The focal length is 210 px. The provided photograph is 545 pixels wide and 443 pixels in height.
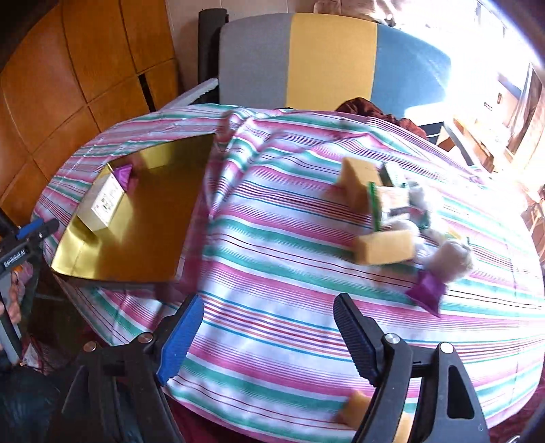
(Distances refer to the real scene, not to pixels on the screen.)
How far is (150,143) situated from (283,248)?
1.535 feet

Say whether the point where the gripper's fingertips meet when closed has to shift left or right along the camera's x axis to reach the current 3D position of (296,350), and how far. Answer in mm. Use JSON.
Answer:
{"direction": "right", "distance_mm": 28}

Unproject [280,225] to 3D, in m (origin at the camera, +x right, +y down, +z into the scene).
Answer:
(0.017, -0.017, 0.276)

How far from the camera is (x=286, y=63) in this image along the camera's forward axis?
69.5cm

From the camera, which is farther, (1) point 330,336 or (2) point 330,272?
(2) point 330,272

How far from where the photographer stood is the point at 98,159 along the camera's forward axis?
0.473 m

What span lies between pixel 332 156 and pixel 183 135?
36.3 cm

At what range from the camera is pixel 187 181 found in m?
0.343

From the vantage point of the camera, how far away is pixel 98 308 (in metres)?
0.217

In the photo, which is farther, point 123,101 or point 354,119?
point 123,101

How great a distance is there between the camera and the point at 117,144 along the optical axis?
0.506 metres

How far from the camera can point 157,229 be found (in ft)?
0.950

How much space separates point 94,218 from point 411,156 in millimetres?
659

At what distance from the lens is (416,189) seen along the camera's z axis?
0.903ft

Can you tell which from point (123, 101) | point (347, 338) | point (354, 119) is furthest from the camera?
point (123, 101)

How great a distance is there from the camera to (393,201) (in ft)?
0.756

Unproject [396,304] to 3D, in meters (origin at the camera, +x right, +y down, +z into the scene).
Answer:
(0.155, 0.080, 0.209)

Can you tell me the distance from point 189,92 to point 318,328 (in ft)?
3.350

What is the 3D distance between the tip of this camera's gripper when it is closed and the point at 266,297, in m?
0.098

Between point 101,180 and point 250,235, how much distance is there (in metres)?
0.324

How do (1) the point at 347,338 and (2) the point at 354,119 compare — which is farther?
(2) the point at 354,119

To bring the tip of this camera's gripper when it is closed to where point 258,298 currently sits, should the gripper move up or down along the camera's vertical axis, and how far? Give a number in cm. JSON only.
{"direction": "down", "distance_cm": 2.9}

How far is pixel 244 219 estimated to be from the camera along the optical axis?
280 mm

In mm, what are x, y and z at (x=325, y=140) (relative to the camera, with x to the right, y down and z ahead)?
(119, -203, 392)

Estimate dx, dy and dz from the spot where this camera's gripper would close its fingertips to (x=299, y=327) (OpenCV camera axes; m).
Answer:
(0.032, 0.057, 0.074)

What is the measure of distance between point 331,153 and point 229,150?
0.192 m

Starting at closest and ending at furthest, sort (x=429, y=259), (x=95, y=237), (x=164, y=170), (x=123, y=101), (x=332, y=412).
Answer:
1. (x=332, y=412)
2. (x=429, y=259)
3. (x=95, y=237)
4. (x=164, y=170)
5. (x=123, y=101)
